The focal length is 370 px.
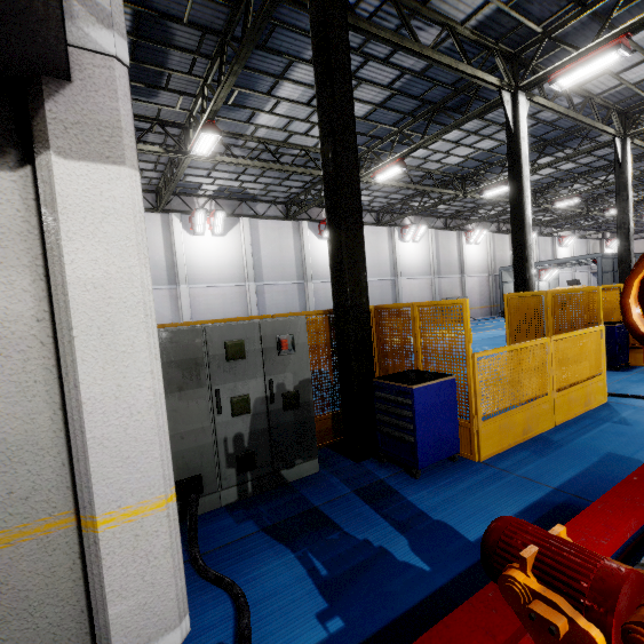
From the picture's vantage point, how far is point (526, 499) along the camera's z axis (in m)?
3.95

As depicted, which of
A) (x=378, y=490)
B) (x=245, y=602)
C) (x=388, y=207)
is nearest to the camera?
(x=245, y=602)

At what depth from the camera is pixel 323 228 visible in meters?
25.1

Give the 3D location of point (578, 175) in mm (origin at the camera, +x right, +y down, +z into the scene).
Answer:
(16012, -9125, 22624)

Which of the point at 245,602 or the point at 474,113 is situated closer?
the point at 245,602

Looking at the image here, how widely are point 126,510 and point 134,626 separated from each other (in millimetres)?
786

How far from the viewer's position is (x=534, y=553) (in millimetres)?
1458

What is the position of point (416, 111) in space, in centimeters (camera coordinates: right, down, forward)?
(352, -775, 1356)

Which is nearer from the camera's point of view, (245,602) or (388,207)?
(245,602)

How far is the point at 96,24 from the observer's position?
2368mm

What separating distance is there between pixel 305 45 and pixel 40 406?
35.6ft

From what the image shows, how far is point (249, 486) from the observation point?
15.0 feet

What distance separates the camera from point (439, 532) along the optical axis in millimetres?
3532

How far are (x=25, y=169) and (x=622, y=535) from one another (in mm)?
4613

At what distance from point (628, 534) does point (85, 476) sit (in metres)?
3.69

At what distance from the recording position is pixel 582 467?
4.54 meters

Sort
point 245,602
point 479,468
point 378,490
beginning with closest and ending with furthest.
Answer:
point 245,602 → point 378,490 → point 479,468

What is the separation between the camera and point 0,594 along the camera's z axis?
2258mm

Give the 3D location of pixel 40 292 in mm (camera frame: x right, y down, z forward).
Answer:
(-1791, -188, 2382)

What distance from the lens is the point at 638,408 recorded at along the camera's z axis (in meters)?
6.43

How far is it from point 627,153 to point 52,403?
19726 millimetres

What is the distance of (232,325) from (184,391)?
934 millimetres

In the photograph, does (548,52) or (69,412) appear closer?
(69,412)
